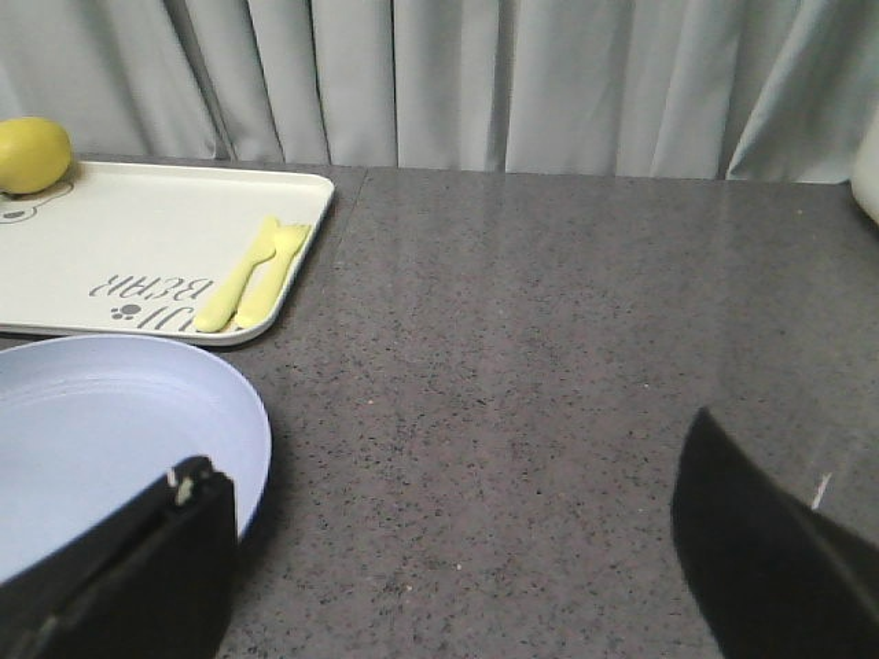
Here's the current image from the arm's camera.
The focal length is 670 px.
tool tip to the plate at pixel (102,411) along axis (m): 0.247
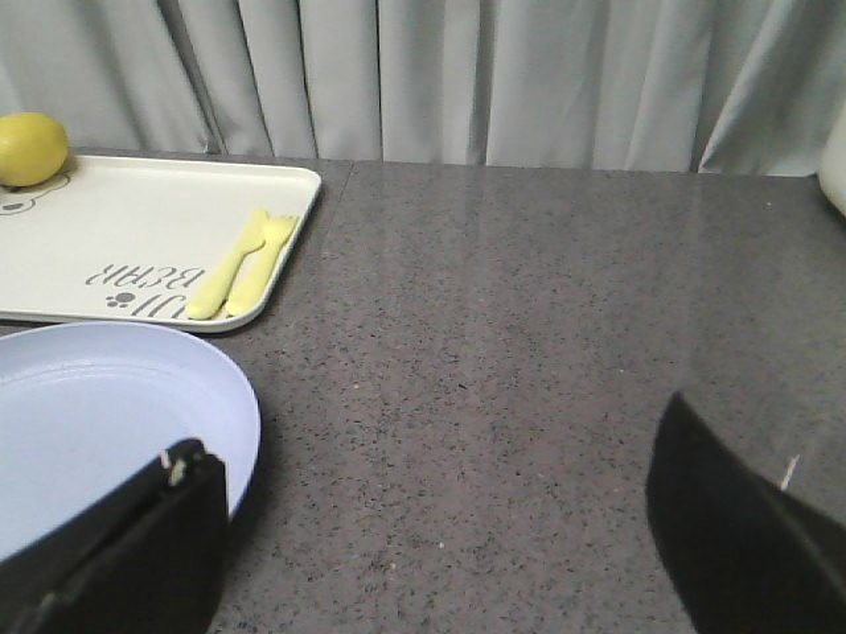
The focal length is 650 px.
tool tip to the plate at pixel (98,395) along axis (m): 0.247
